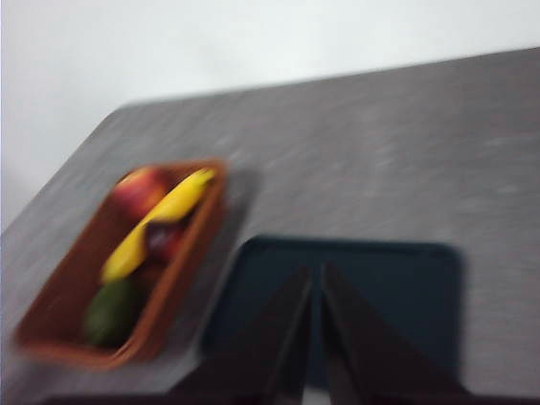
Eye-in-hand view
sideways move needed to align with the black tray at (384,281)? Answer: right 0.073 meters
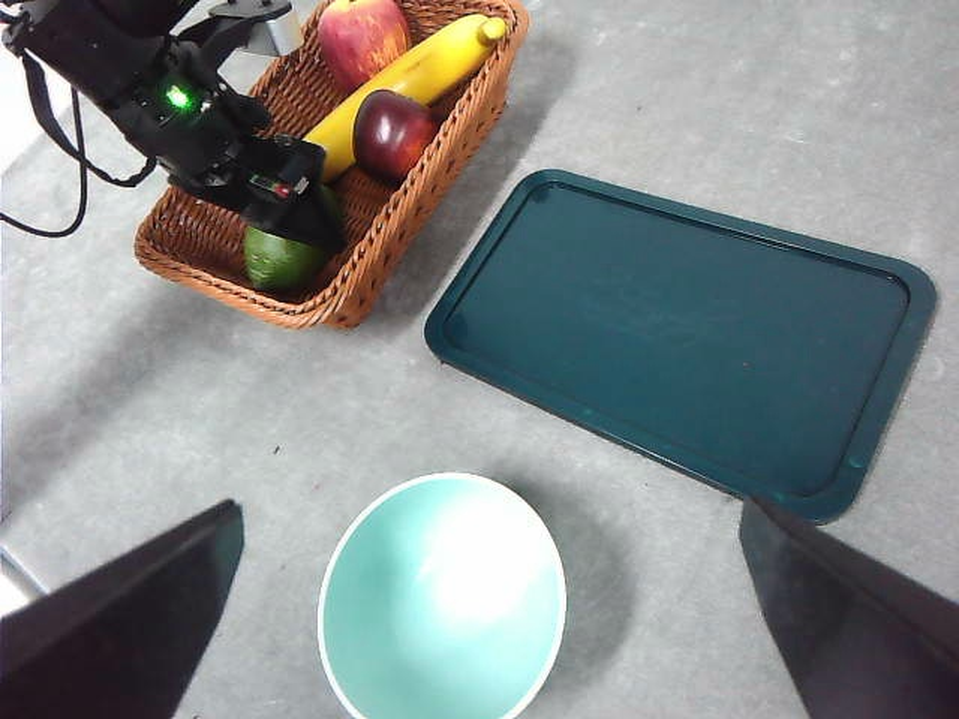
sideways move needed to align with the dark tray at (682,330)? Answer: right 0.113 meters
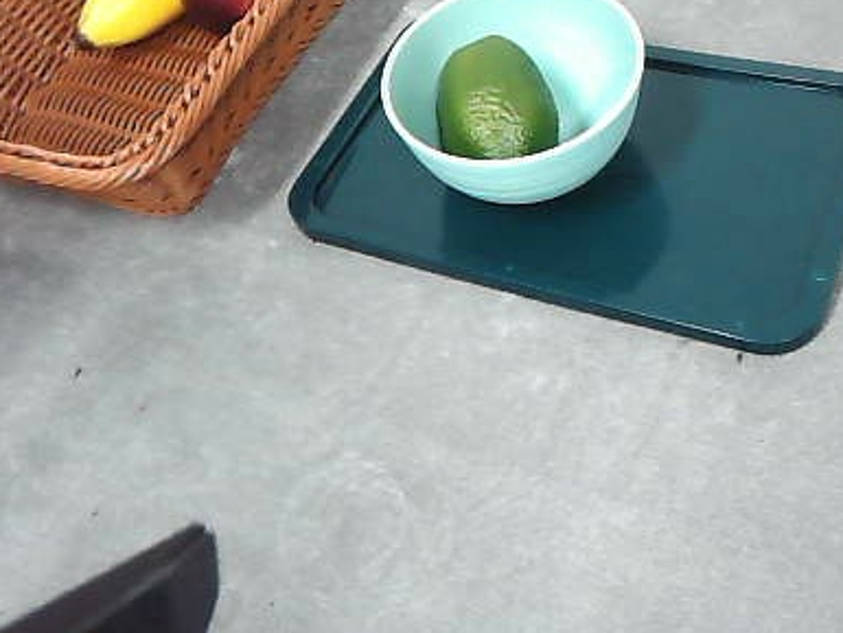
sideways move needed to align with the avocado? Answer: left 0.036 meters
